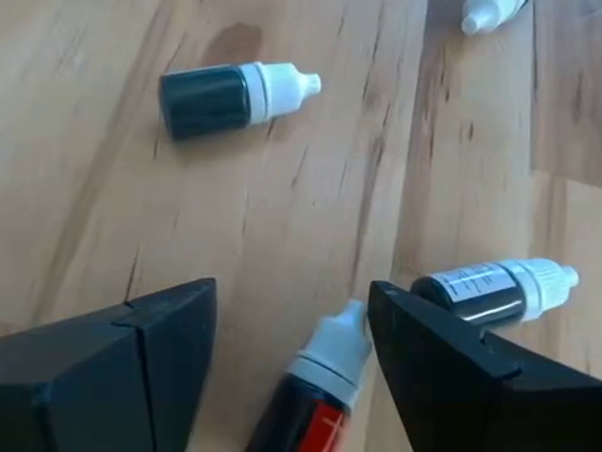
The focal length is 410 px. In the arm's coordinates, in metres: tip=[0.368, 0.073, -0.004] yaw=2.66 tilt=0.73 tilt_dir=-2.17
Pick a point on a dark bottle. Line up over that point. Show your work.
Dark bottle: pixel (484, 291)
Where the gripper would land: (295, 300)
Error right in the image ≈ 0.047 m
Error up in the image ≈ 0.000 m
Image right, in the arm's axes = (cos(yaw), sin(yaw)) = (cos(2.66), sin(2.66)) = (-0.886, 0.463)
Image up, in the arm's axes = (-sin(yaw), cos(yaw)) = (-0.463, -0.886)
Move = error right * image right + error up * image up = 0.047 * (-0.886, 0.463) + 0.000 * (-0.463, -0.886) = (-0.042, 0.022) m
New position = tip + move = (0.368, 0.073) + (-0.042, 0.022) = (0.326, 0.095) m
Distance to move = sqrt((-0.042)^2 + 0.022^2) = 0.047 m
Lined up to begin with (within 0.02 m)? 0.047 >= 0.02, so no
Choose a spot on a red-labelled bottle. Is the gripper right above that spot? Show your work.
Red-labelled bottle: pixel (325, 376)
Where the gripper would land: (295, 300)
Error right in the image ≈ 0.005 m
Error up in the image ≈ -0.020 m
Image right, in the arm's axes = (cos(yaw), sin(yaw)) = (cos(2.66), sin(2.66)) = (-0.886, 0.463)
Image up, in the arm's axes = (-sin(yaw), cos(yaw)) = (-0.463, -0.886)
Move = error right * image right + error up * image up = 0.005 * (-0.886, 0.463) + (-0.020) * (-0.463, -0.886) = (0.005, 0.020) m
New position = tip + move = (0.368, 0.073) + (0.005, 0.020) = (0.373, 0.093) m
Distance to move = sqrt(0.005^2 + 0.020^2) = 0.021 m
Lined up (within 0.02 m)? 0.021 >= 0.02, so no
